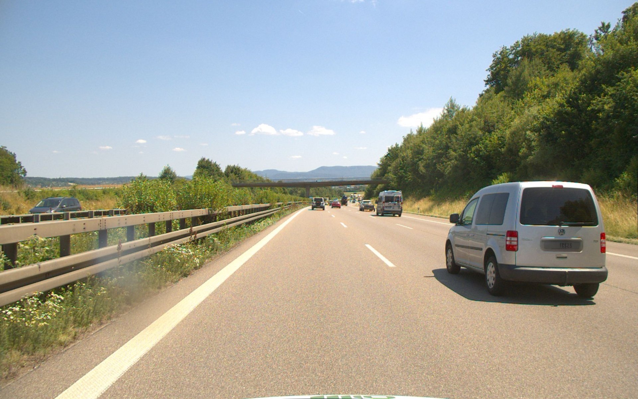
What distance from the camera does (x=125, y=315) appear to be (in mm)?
6758

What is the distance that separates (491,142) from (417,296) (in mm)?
55317

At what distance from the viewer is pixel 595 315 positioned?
290 inches

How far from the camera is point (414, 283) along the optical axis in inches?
388

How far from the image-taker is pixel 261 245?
17185mm

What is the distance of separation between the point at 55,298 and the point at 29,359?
1.04 m

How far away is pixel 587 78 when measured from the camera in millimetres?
43493

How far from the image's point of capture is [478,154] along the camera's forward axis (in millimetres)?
67848

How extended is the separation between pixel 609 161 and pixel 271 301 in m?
34.9

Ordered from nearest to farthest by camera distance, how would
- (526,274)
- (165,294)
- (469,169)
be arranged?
(526,274), (165,294), (469,169)

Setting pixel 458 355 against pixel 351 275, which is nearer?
pixel 458 355

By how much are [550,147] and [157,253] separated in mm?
41095

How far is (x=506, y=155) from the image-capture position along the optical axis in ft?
190

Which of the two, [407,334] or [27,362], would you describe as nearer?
[27,362]

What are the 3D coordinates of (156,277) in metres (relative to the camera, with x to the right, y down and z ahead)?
(-2.74, 1.27, 8.79)

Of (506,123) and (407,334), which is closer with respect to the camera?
(407,334)

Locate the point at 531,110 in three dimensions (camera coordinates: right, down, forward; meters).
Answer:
(20.79, -8.20, 53.92)

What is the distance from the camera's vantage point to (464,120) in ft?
250

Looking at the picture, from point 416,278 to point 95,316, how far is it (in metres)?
6.21

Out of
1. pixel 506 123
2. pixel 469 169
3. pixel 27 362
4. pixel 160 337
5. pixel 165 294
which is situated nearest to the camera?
pixel 27 362

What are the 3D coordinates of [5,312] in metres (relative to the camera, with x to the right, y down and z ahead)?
(-3.09, 1.07, 5.19)

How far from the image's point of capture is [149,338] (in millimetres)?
5764

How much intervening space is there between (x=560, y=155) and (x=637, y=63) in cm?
1064
